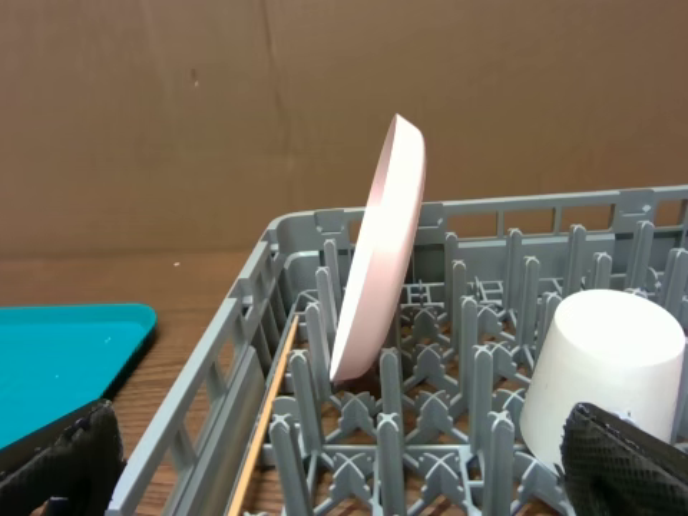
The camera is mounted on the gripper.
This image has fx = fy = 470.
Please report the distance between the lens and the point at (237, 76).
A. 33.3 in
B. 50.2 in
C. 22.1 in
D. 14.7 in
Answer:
C
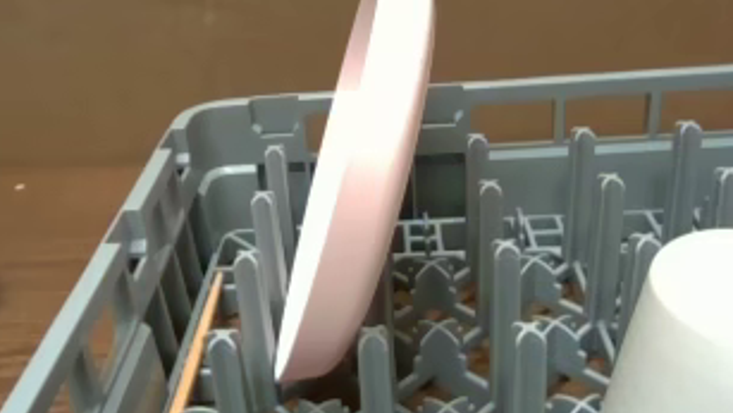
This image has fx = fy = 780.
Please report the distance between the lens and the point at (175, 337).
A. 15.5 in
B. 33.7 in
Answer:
A
